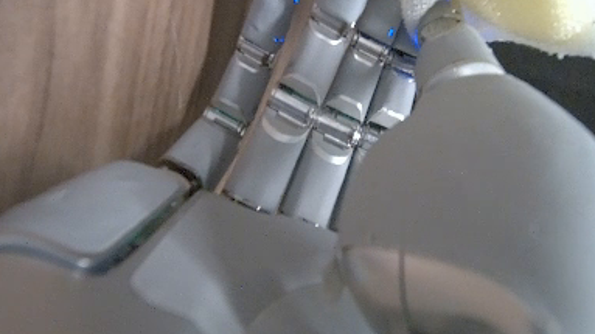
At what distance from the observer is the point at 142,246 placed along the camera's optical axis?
6.6 centimetres

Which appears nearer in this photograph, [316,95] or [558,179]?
[558,179]

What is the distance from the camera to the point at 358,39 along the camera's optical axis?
0.366ft

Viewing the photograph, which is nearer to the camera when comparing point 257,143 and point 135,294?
point 135,294

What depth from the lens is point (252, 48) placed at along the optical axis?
0.114 meters

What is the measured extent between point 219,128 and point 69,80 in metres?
0.042

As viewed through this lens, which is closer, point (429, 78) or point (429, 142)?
point (429, 142)

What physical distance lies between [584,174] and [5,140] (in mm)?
129

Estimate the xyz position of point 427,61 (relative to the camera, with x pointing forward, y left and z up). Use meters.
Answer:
(0.091, -0.036, 0.027)

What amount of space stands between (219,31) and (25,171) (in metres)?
0.079

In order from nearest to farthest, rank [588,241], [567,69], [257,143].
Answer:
[588,241]
[257,143]
[567,69]

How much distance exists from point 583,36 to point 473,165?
2.83 inches

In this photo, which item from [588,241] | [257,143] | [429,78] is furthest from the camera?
[257,143]

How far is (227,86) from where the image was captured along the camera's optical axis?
11.2cm

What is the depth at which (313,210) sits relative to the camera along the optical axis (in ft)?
0.362

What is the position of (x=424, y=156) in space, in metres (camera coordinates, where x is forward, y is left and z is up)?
(0.063, -0.024, 0.002)

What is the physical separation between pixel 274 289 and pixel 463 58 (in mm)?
69

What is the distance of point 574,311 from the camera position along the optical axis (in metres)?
0.046

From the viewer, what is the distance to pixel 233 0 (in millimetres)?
141

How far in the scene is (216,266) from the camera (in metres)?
0.065

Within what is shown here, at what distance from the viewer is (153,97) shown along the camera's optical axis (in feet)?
0.424

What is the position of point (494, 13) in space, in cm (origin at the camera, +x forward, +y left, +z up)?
(10.0, -6.2, 4.4)

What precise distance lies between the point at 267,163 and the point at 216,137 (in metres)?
0.017
